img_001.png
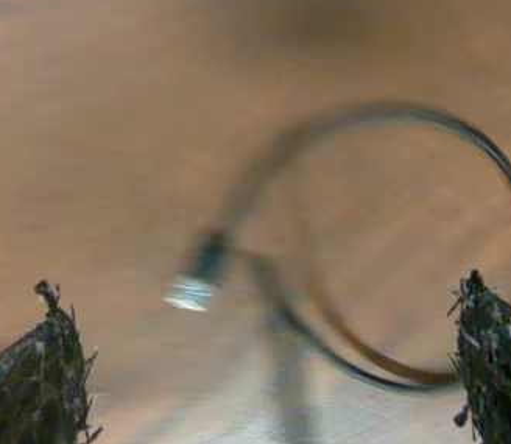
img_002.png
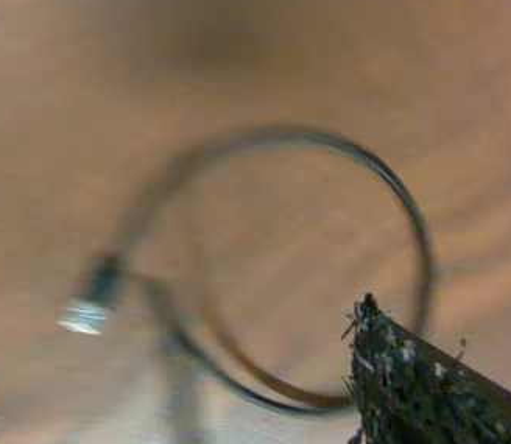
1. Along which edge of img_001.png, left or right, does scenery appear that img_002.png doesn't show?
Left.
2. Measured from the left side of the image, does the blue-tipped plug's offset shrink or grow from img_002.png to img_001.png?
Grow.
